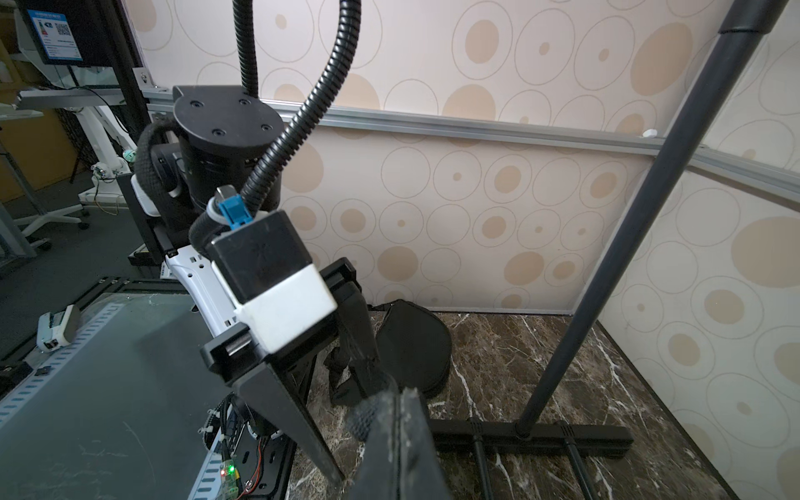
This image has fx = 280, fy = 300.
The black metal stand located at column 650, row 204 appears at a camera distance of 25.7 cm.
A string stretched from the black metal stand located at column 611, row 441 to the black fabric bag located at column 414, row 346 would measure 36.8 cm.
